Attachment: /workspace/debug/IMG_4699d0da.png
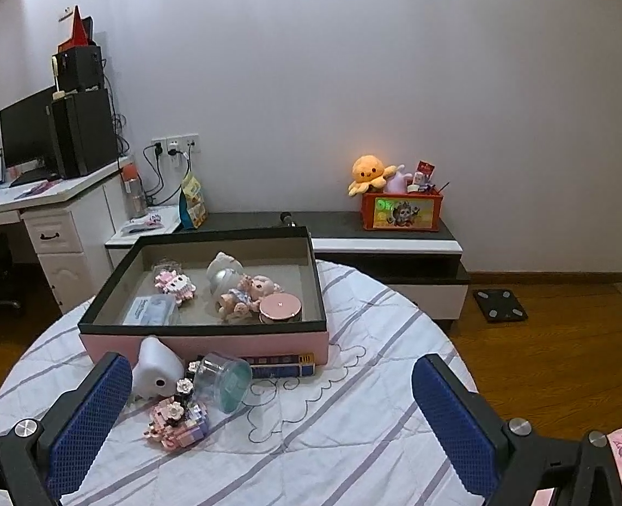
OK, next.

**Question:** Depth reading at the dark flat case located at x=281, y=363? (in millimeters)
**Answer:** roughly 329 mm

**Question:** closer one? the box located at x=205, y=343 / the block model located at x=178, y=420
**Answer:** the block model

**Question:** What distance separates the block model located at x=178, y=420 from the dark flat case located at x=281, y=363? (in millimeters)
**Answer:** roughly 119 mm

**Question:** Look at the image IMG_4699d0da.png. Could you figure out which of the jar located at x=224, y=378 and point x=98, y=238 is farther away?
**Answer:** point x=98, y=238

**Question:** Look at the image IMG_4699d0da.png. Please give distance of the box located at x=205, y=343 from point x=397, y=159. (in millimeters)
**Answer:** roughly 1341 mm

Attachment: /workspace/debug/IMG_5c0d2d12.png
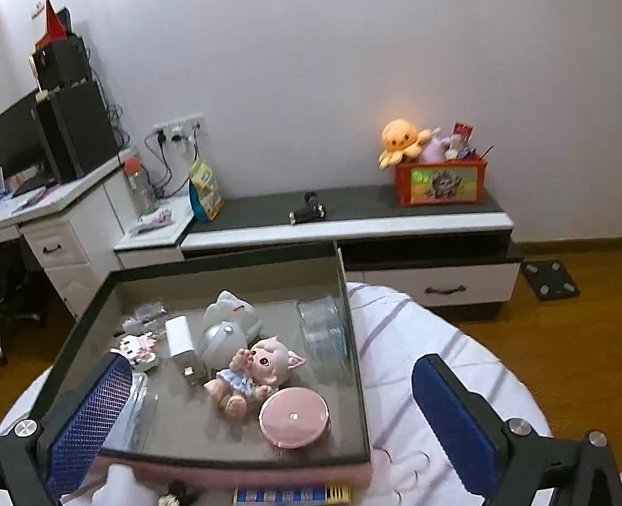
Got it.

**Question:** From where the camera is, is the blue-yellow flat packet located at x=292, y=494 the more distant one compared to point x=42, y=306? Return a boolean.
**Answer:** false

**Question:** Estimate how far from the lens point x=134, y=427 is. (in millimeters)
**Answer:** roughly 237 mm

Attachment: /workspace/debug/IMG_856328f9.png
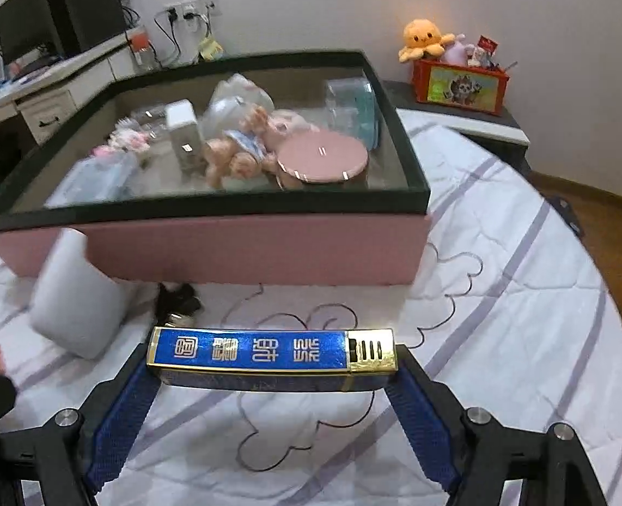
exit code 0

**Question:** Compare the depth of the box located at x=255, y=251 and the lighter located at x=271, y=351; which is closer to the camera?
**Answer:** the lighter

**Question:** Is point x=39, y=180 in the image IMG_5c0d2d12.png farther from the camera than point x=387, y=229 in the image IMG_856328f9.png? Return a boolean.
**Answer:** true

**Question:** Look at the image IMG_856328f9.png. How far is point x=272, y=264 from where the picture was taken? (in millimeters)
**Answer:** roughly 163 mm

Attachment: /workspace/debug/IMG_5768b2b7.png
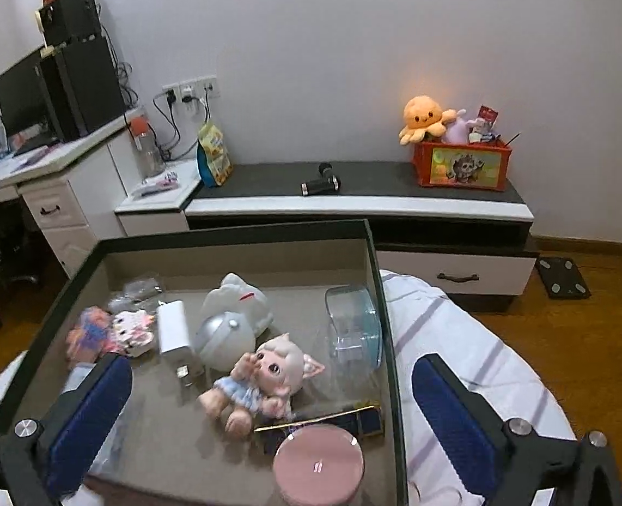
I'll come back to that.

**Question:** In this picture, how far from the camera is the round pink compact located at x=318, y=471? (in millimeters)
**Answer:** roughly 137 mm

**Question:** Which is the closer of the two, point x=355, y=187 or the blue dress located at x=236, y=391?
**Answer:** the blue dress located at x=236, y=391

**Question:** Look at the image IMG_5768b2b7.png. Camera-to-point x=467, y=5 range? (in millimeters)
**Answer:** roughly 846 mm

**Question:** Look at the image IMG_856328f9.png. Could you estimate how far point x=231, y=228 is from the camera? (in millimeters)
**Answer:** roughly 146 mm

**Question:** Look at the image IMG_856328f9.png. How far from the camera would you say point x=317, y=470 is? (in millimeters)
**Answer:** roughly 113 mm

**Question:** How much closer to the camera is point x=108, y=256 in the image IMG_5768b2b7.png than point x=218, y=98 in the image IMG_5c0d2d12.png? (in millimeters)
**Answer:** 885 mm

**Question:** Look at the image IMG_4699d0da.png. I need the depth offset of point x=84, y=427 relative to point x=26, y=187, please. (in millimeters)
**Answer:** roughly -1104 mm

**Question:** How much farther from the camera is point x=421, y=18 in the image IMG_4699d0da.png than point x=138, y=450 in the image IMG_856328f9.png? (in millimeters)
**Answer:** 1023 mm

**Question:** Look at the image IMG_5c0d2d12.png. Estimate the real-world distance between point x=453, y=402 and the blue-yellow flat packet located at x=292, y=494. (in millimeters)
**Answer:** roughly 162 mm

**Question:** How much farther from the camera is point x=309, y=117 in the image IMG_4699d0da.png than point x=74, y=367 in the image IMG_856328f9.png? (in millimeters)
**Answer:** 1240 mm

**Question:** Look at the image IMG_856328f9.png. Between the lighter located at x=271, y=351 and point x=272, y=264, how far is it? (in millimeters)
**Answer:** roughly 76 mm

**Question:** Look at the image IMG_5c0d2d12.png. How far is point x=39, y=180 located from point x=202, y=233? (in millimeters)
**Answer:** roughly 955 mm

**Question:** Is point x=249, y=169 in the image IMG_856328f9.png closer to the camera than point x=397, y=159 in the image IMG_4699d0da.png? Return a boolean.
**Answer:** true

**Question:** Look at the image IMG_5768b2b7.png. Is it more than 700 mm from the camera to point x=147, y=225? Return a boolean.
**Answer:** true

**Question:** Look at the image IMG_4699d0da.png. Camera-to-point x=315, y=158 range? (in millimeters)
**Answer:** roughly 1465 mm

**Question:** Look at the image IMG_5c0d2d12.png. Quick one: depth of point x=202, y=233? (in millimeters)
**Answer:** roughly 1204 mm

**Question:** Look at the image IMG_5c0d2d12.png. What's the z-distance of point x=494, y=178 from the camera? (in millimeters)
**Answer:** roughly 1290 mm

